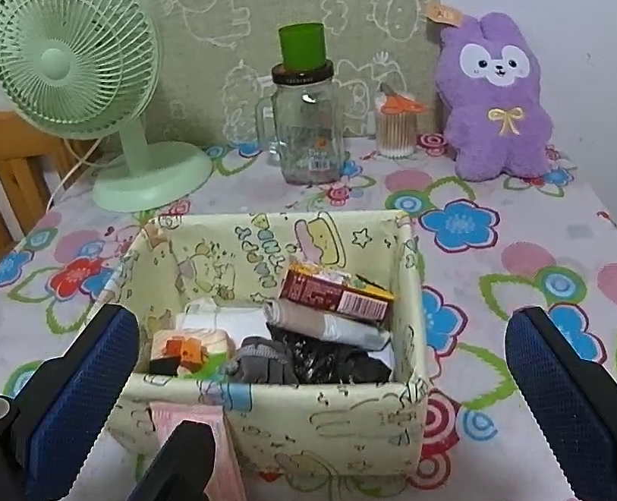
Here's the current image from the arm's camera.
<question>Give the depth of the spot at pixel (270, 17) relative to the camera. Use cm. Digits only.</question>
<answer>58.0</answer>
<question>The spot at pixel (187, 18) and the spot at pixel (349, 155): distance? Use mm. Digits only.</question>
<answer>304</answer>
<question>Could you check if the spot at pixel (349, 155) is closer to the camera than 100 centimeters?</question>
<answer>Yes.</answer>
